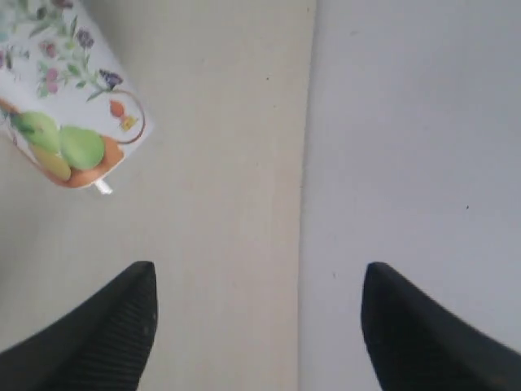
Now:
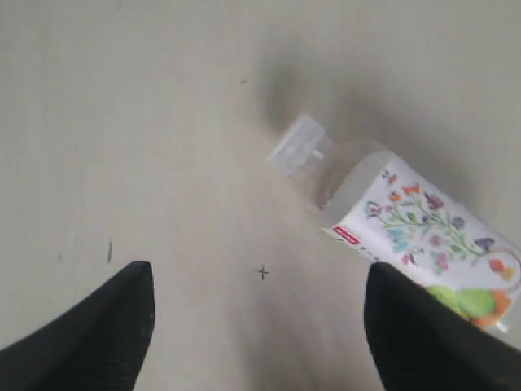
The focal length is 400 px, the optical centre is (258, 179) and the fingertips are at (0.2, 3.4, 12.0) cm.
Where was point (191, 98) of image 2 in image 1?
out of view
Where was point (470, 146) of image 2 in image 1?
out of view
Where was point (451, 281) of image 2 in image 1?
[57, 112]
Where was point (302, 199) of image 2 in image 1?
out of view
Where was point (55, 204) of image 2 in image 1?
out of view
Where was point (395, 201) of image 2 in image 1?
out of view
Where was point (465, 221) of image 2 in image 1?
[94, 42]
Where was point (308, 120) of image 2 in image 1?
out of view
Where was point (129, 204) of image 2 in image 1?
out of view
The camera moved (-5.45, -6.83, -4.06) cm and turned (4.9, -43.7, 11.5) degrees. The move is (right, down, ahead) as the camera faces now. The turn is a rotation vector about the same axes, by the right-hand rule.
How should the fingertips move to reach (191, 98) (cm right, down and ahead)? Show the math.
Match in image 1: out of view, so can't triangulate
Depth by eye ~ 28.1 cm
Right of the camera = (x - centre x) * depth / focal length = (191 - 258) * 28.1 / 400 = -4.7 cm
Down from the camera = (y - centre y) * depth / focal length = (98 - 179) * 28.1 / 400 = -5.7 cm
From the fingertips = (right, down, depth) - fingertips = (-4.7, -5.7, 28.1) - (0.2, 3.4, 12.0) = (-4.9, -9.1, 16.1) cm
Between the fingers? no
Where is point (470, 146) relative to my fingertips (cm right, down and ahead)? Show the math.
Match in image 1: out of view, so can't triangulate
Depth by eye ~ 30.4 cm
Right of the camera ~ 15.9 cm
Down from the camera ~ -2.5 cm
From the fingertips = (right, down, depth) - fingertips = (15.9, -2.5, 30.4) - (0.2, 3.4, 12.0) = (15.7, -5.9, 18.4) cm
Between the fingers? no
